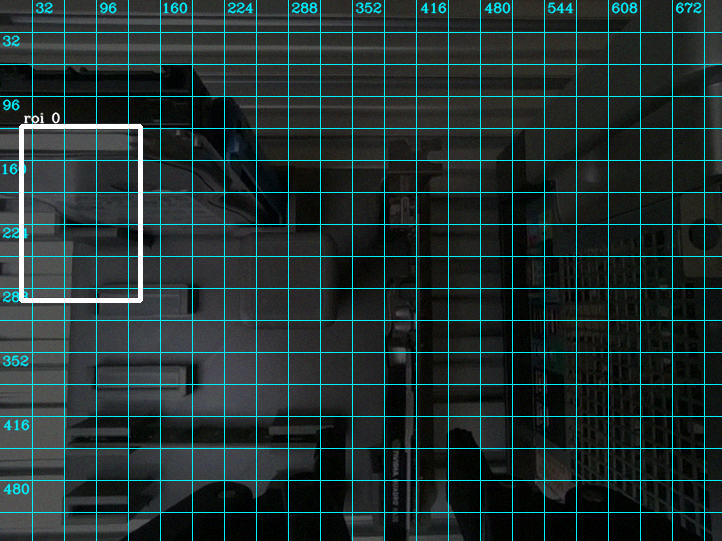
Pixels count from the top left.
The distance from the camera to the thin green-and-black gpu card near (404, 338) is 197 millimetres.
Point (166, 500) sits 257 millimetres from the camera.
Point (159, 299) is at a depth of 257 millimetres.
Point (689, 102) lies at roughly 128 millimetres from the camera.
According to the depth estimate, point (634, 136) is 161 millimetres from the camera.
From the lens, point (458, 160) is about 284 millimetres away.
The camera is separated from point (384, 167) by 283 millimetres.
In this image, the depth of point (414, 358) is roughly 194 millimetres.
